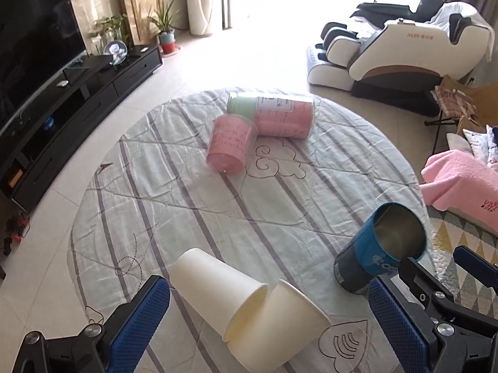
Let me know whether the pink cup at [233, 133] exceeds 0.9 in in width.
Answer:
yes
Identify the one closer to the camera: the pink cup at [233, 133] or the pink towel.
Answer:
the pink cup
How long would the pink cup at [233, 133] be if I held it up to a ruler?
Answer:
3.3 in
